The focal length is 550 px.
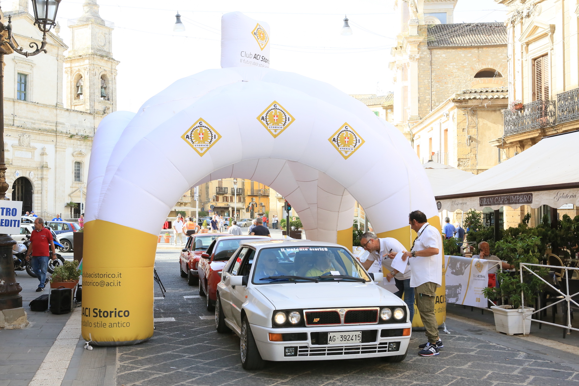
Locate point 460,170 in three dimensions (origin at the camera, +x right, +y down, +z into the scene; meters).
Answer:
(5.06, -0.65, 16.14)

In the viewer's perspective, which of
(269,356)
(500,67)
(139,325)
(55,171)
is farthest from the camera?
(55,171)

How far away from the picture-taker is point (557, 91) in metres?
18.2

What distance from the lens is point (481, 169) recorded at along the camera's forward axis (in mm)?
30453

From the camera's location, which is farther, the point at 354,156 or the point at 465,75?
the point at 465,75

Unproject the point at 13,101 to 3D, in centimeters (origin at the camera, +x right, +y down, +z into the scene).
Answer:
(-2491, -829, 4938)

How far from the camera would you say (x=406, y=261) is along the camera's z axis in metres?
7.35

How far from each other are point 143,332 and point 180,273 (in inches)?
384

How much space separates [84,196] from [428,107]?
1340 inches

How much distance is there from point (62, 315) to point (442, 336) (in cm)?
670

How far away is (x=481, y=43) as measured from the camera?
128ft

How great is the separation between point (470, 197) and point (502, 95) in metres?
20.1

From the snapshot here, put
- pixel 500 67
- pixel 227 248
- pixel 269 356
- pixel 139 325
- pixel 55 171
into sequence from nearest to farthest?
pixel 269 356 → pixel 139 325 → pixel 227 248 → pixel 500 67 → pixel 55 171

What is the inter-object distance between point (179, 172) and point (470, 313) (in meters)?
6.15

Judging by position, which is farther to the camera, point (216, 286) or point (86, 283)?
point (216, 286)

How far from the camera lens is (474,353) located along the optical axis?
690 centimetres

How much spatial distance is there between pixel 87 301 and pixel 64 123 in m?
51.6

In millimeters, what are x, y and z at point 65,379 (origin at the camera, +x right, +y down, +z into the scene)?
(-2371, 1973, 5777)

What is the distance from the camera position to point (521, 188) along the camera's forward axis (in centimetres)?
925

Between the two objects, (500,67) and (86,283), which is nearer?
(86,283)

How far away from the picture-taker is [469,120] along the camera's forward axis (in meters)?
29.9

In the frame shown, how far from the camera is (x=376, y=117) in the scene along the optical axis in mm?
8898

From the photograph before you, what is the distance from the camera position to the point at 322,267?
6.73m
